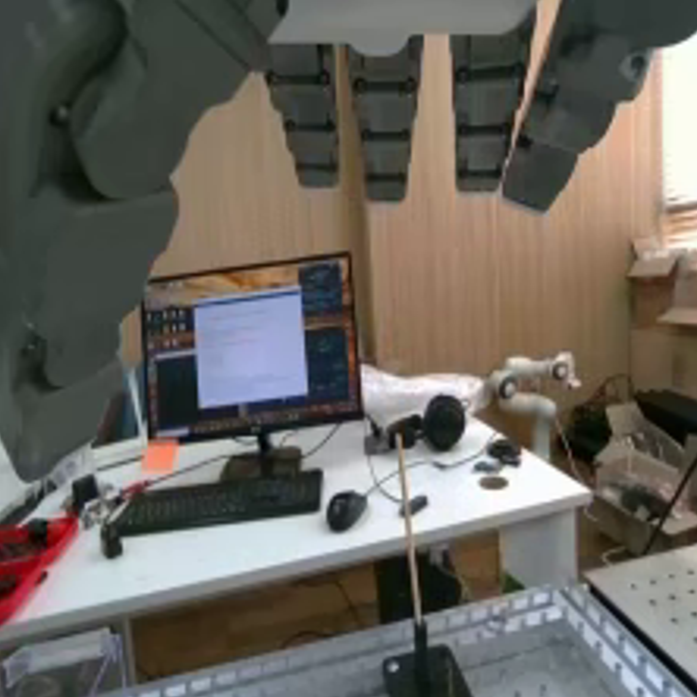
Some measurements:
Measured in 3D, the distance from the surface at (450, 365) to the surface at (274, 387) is 72.2 inches.
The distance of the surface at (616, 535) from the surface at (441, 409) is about 59.9 inches.
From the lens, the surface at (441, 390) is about 46.5 inches away.
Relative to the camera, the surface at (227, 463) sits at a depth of 44.1 inches.
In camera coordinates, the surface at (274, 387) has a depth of 41.9 inches.
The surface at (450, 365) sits 106.4 inches from the camera.
